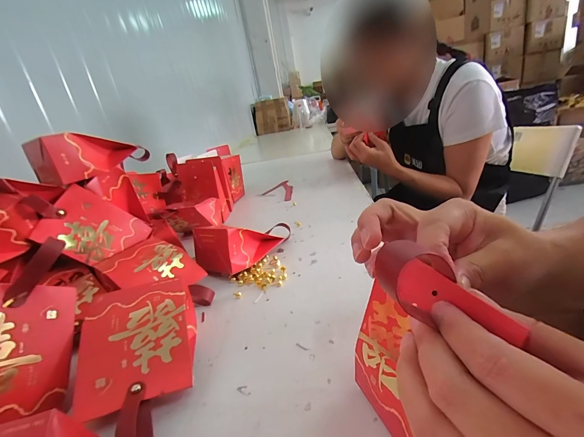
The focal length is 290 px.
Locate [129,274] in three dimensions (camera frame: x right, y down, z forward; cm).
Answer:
(-19.6, 6.7, 35.2)

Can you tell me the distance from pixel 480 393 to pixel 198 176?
57.9 cm

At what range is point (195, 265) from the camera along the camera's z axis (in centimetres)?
38.2

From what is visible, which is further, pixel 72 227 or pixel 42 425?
pixel 72 227

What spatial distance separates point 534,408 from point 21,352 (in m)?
0.31

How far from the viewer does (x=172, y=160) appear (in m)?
0.68

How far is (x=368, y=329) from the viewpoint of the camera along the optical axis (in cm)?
19.4

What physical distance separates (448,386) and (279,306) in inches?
9.22

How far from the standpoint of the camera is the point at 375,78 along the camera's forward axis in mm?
1447

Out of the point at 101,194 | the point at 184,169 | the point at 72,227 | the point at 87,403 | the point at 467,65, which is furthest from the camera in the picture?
the point at 467,65

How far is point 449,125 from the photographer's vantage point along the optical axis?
2.361 ft

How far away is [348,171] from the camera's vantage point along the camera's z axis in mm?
872

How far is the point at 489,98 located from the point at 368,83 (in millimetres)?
861

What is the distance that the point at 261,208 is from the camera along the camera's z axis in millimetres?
662

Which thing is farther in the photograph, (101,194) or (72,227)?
(101,194)

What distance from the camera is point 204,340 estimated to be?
11.62 inches

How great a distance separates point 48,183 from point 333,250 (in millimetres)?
397

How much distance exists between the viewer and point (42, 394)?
0.730 feet

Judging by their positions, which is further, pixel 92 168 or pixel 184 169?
pixel 184 169

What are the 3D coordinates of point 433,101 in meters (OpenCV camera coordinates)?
(0.367, -0.304, 0.755)

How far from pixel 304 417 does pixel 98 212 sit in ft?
1.18

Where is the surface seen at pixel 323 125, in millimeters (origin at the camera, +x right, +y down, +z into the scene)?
(304, -904, 2833)

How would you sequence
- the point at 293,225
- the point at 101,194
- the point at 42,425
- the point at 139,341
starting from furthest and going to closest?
the point at 293,225 > the point at 101,194 > the point at 139,341 > the point at 42,425
